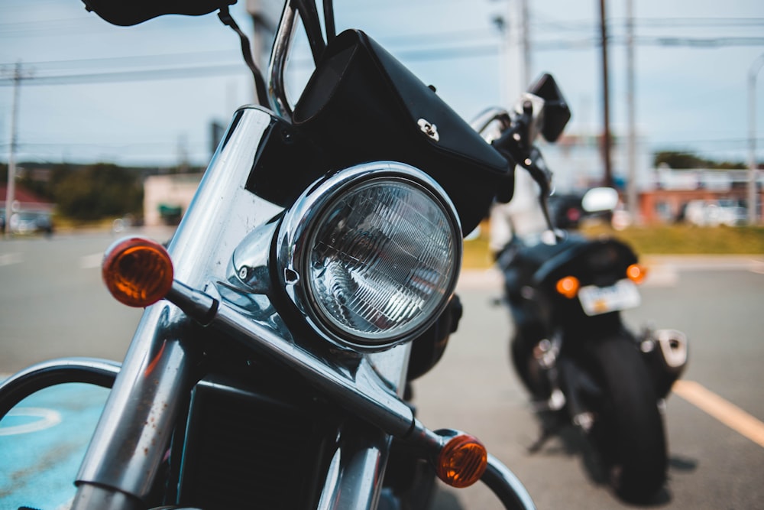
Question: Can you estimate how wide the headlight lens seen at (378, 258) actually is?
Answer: Something like 175 mm.

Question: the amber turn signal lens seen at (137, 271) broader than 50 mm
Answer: Yes

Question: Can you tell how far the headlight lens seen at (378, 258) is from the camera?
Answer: About 845 mm.

